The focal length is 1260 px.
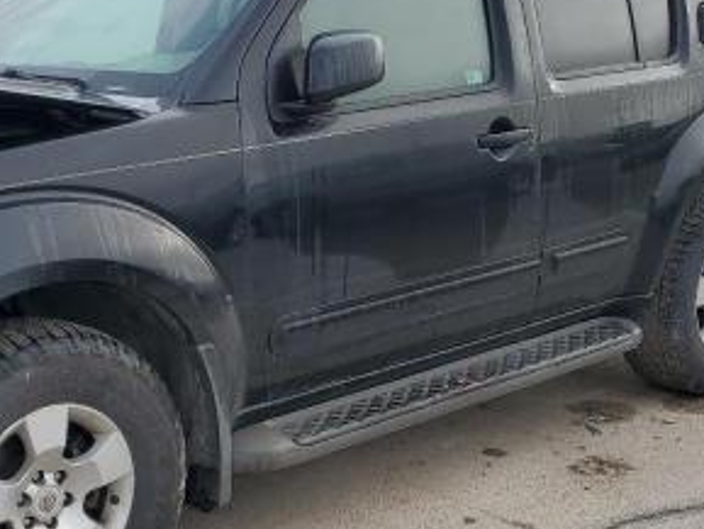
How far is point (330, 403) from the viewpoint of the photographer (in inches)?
149

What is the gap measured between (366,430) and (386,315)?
0.37 metres

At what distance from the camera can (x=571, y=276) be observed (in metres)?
4.50

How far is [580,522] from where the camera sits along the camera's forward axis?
406 centimetres

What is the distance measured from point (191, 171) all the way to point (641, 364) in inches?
98.8

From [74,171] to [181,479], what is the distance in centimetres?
85

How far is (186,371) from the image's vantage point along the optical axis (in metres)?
3.34

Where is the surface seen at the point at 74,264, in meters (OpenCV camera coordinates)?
(-0.66, 0.00, 2.95)

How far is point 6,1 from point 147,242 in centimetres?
182

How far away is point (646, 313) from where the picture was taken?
498cm

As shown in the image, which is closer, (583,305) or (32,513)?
(32,513)

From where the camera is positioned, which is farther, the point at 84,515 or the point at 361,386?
the point at 361,386

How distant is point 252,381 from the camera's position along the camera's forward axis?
11.6 ft

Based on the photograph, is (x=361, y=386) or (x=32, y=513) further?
(x=361, y=386)

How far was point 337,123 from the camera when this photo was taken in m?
3.62

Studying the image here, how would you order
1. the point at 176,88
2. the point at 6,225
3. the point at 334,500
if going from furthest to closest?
1. the point at 334,500
2. the point at 176,88
3. the point at 6,225

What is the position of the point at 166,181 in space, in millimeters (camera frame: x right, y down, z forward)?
(-476, -214, 3220)

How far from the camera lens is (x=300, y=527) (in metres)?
3.95

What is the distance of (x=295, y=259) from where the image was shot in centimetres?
354

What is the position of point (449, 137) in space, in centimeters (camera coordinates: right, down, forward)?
(29, -39, 392)

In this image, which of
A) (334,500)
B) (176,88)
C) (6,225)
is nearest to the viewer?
(6,225)

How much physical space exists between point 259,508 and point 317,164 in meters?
1.22

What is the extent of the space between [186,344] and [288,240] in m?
0.44
